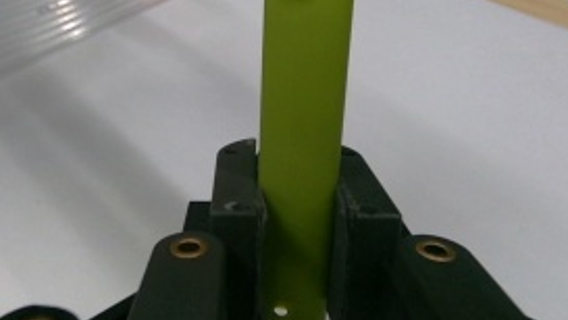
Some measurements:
[INFO] the point at <492, 129> range from camera: 25.2 centimeters
[INFO] the point at <67, 300> range from camera: 17.1 centimeters
[INFO] the point at <23, 148> range from camera: 21.8 centimeters
